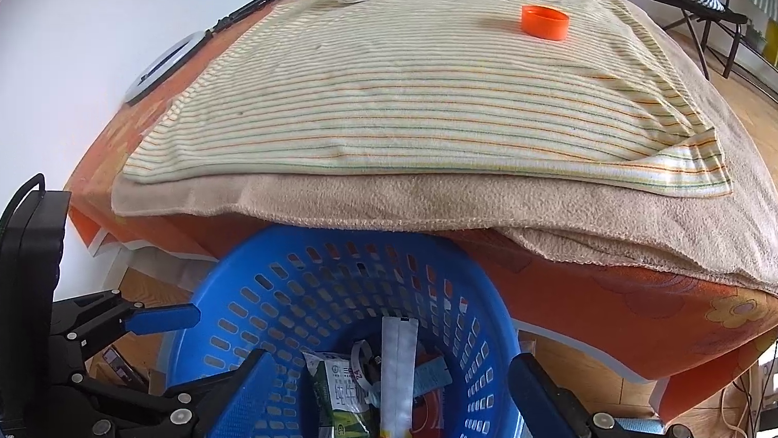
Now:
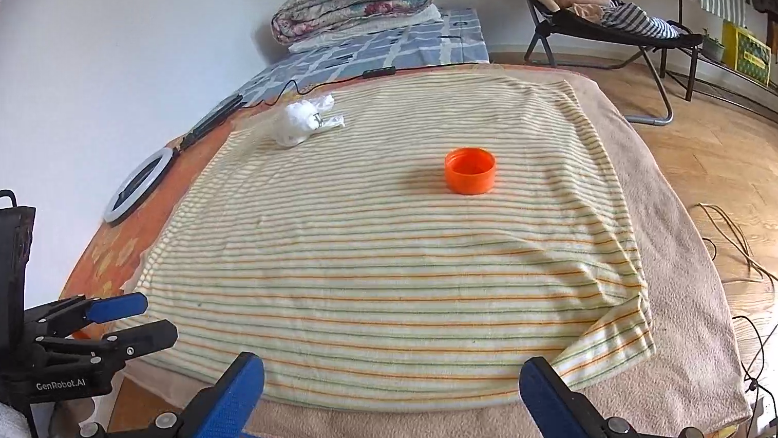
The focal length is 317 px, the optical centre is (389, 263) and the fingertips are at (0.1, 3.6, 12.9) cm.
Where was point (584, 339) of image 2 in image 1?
[675, 148]
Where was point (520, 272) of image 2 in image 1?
[605, 91]
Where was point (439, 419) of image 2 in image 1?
[553, 189]
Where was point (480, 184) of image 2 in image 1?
[556, 30]
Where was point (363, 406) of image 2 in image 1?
[462, 167]
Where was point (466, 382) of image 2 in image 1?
[575, 158]
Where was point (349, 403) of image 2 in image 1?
[444, 162]
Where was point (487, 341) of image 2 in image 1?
[585, 131]
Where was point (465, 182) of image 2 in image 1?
[543, 24]
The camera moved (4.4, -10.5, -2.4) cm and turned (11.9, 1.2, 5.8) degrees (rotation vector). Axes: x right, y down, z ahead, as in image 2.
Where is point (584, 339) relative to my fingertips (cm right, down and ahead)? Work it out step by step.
Same point in image 1: (675, 148)
Lens distortion: too large to triangulate
Depth by eye ≈ 16.2 cm
Right of the camera ≈ 11.8 cm
Down from the camera ≈ 4.6 cm
From the fingertips = (right, down, depth) - fingertips = (11.8, 4.6, 16.2) - (0.1, 3.6, 12.9) = (11.7, 1.0, 3.3) cm
Would the fingertips close on that exact spot? no
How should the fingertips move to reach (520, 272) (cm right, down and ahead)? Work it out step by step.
Same point in image 1: (605, 91)
Lens distortion: too large to triangulate
Depth by eye ≈ 20.8 cm
Right of the camera ≈ 9.2 cm
Down from the camera ≈ 0.6 cm
From the fingertips = (right, down, depth) - fingertips = (9.2, 0.6, 20.8) - (0.1, 3.6, 12.9) = (9.1, -3.0, 7.9) cm
Would the fingertips close on that exact spot? no
